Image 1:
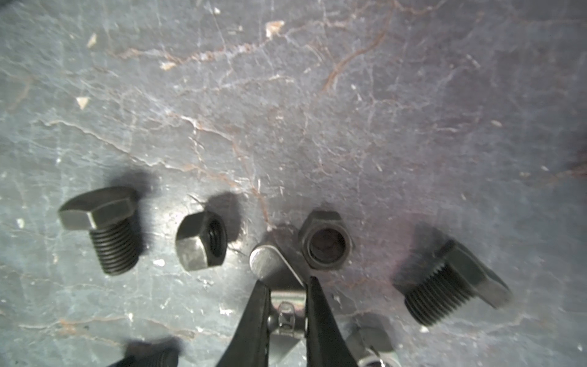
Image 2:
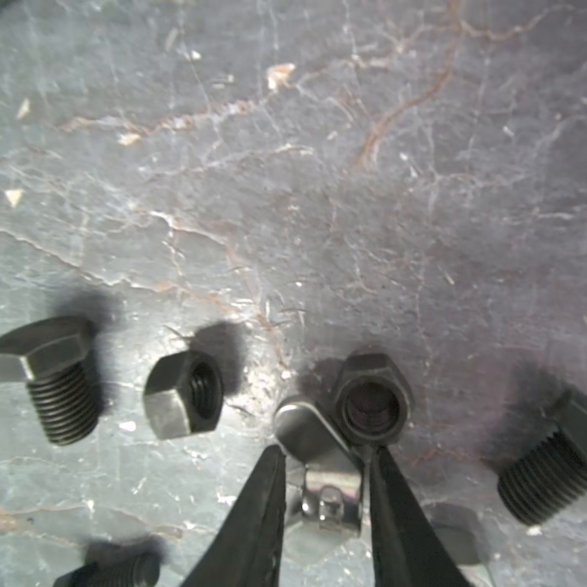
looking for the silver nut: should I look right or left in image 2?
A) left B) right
A
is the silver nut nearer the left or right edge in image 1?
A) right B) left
B
